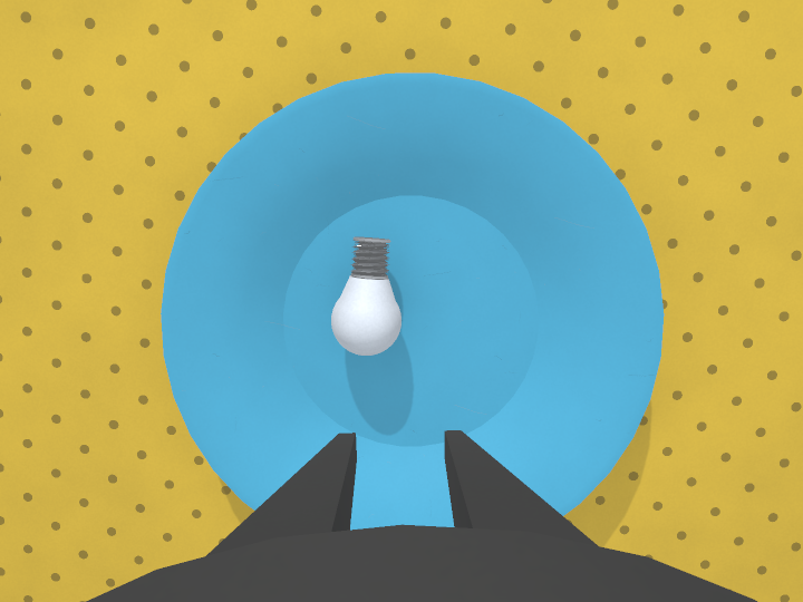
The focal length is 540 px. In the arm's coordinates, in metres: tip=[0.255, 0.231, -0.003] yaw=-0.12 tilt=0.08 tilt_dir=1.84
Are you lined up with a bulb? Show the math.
Bulb: at (367, 302)
Going straight down, the gripper lands at: (403, 380)
Offset right in the image: about -0.010 m
Offset up in the image: about 0.030 m
Image right, in the arm's axes = (cos(yaw), sin(yaw)) = (cos(-0.12), sin(-0.12)) = (0.993, -0.120)
Image up, in the arm's axes = (-sin(yaw), cos(yaw)) = (0.120, 0.993)
Move = offset right * image right + offset up * image up = -0.010 * (0.993, -0.120) + 0.030 * (0.120, 0.993) = (-0.006, 0.031) m
New position = tip + move = (0.255, 0.231) + (-0.006, 0.031) = (0.249, 0.262) m
Length of the move = sqrt((-0.006)^2 + 0.031^2) = 0.032 m
Lined up (within 0.02 m)? 0.032 >= 0.02, so no
